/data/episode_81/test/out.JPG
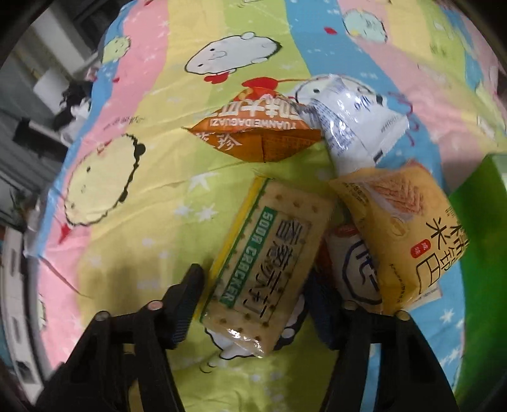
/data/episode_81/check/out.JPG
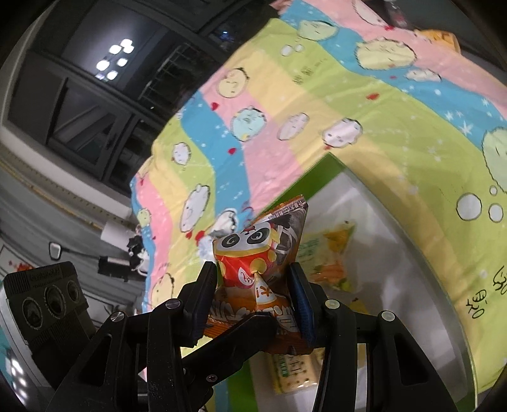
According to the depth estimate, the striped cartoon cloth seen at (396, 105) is 0.209 m from the camera.
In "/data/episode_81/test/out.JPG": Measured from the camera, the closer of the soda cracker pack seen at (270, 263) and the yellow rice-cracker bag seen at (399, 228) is the yellow rice-cracker bag.
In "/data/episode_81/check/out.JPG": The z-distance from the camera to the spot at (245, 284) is 0.099 m.
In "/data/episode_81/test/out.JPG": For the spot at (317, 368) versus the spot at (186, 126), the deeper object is the spot at (186, 126).
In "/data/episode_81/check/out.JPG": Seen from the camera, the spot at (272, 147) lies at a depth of 0.406 m.
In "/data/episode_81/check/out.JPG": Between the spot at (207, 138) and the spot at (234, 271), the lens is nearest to the spot at (234, 271).
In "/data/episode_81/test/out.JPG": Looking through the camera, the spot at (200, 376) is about 0.097 m away.
